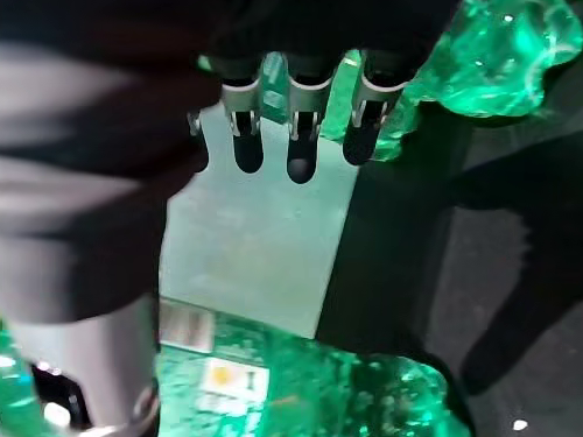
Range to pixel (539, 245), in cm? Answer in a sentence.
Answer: The depth of pixel (539, 245) is 20.7 centimeters.
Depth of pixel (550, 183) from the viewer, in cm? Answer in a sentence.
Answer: Relative to the camera, pixel (550, 183) sits at a depth of 21.4 centimeters.
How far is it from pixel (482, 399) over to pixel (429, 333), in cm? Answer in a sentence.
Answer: In the real scene, pixel (482, 399) and pixel (429, 333) are separated by 4.6 centimeters, point to point.
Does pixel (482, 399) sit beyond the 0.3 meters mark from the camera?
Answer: no
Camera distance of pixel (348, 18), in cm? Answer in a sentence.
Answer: The camera sees pixel (348, 18) at a depth of 7.6 centimeters.
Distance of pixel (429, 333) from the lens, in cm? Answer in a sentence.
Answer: The z-distance from the camera to pixel (429, 333) is 23.2 centimeters.
